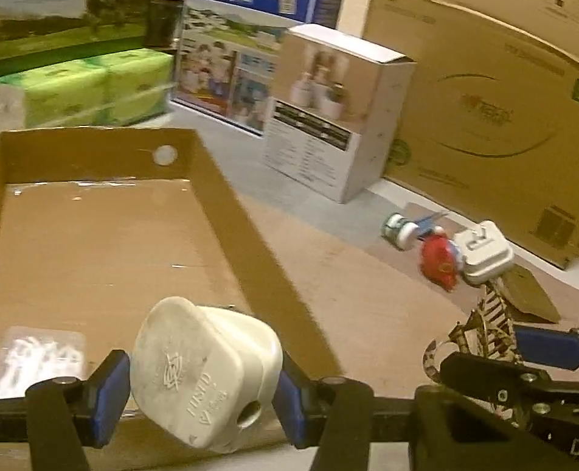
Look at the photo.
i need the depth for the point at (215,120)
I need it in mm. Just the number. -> 677
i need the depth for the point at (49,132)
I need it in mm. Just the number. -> 399
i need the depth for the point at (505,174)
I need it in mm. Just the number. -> 566
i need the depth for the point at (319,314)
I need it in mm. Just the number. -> 378
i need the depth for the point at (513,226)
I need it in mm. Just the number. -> 589
